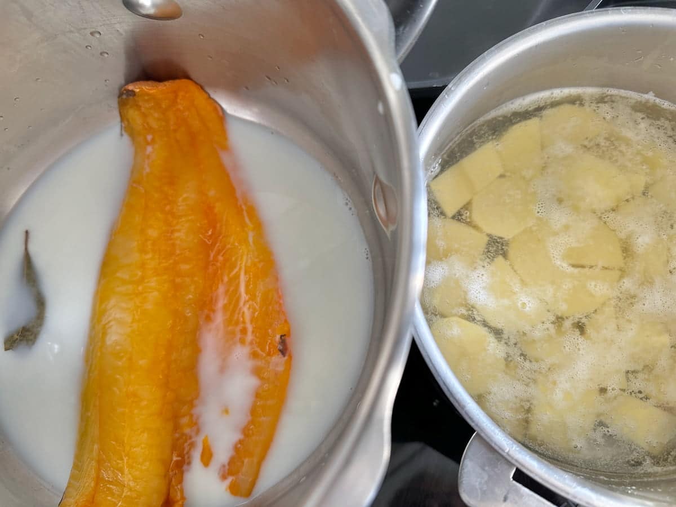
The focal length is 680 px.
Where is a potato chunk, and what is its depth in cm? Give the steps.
Pixel: (558, 274)
Edge pixels: (511, 242), (601, 303)
Size in pixels = √((601 − 511)² + (303 − 242)²) = 109 px
Physical size ≈ 6.0 cm
Distance = focal length × physical size / size in pixels = 680 × 6.0 / 109 = 37.4 cm
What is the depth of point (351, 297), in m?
0.379
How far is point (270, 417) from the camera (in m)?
0.356
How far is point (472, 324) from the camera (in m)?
0.356
